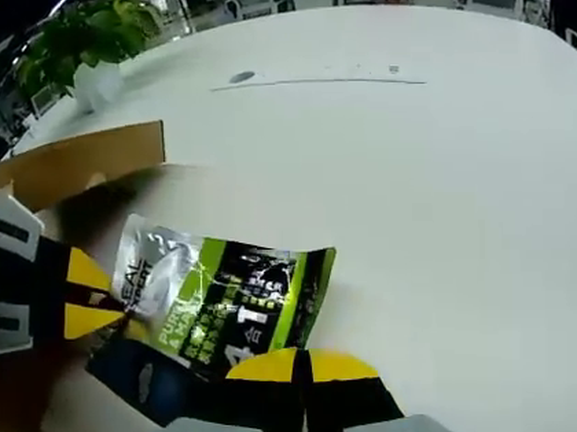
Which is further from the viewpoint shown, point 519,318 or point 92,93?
point 92,93

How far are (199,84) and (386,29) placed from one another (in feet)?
1.172

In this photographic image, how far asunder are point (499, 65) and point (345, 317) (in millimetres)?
405

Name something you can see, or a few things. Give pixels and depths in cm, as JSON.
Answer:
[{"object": "shoe box", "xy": [69, 166], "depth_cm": 15.6}, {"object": "white table", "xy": [506, 172], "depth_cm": 16.7}]

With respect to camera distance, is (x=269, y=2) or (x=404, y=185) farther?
(x=269, y=2)

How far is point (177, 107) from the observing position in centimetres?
37.6

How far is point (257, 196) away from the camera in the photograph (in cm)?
20.7

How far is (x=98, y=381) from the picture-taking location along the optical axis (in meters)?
0.134

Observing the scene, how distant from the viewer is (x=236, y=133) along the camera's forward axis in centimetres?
27.7

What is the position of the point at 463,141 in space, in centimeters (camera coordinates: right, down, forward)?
(14.0, -6.1, 19.7)

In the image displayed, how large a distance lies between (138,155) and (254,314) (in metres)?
0.170

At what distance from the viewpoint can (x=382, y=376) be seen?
0.111 meters

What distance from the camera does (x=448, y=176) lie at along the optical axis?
6.99 inches

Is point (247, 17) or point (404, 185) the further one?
point (247, 17)

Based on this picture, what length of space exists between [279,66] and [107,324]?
0.386 metres

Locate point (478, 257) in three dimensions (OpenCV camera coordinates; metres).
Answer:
(0.105, 0.022, 0.135)

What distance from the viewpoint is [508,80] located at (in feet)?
0.837

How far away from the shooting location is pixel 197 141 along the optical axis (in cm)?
28.6
